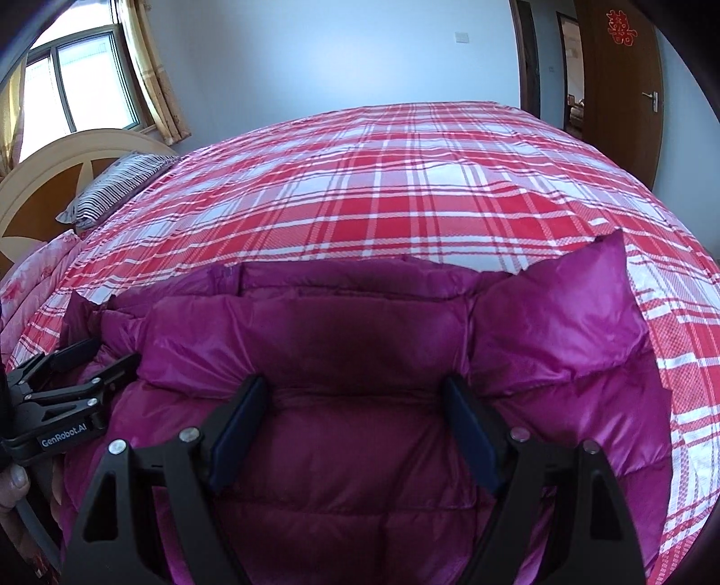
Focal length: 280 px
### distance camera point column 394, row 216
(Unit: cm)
Approximately 20.9cm.

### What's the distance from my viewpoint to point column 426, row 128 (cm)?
Approximately 41.5cm.

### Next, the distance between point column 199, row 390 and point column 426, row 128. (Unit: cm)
Approximately 51.4cm.

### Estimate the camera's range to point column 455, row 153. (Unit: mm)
Approximately 293mm.

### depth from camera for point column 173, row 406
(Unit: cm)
Approximately 11.0cm.

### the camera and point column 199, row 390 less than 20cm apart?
Yes.

